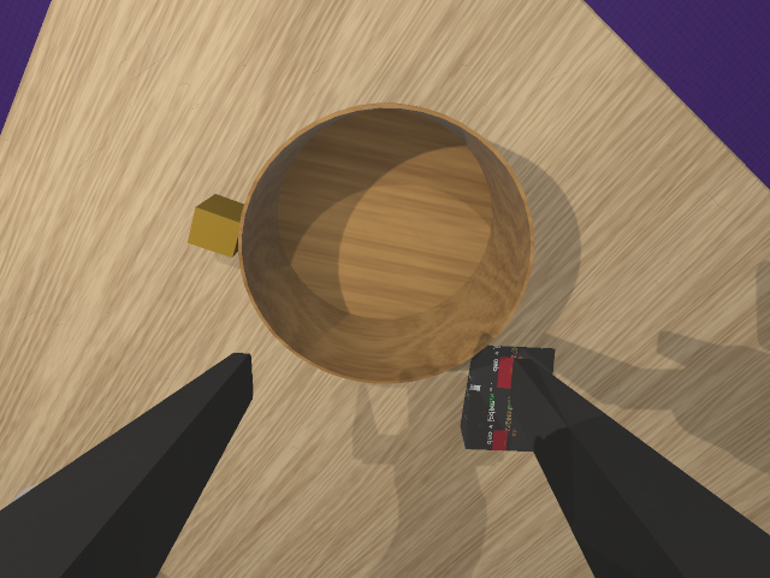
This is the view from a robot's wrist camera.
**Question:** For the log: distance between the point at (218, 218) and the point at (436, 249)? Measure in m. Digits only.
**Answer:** 0.147

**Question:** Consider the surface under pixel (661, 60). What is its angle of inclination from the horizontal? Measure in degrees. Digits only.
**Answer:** 0

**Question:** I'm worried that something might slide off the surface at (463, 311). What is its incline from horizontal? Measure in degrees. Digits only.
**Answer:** 86

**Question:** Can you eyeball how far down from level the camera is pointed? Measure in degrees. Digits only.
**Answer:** 66

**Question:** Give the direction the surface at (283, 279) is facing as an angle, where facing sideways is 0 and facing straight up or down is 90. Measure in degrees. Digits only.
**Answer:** 4

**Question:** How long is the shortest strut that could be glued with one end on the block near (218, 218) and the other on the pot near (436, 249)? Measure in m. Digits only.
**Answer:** 0.011

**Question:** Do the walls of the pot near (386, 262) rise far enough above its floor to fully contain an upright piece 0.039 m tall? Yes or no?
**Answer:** yes

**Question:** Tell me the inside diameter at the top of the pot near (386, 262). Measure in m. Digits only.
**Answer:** 0.156

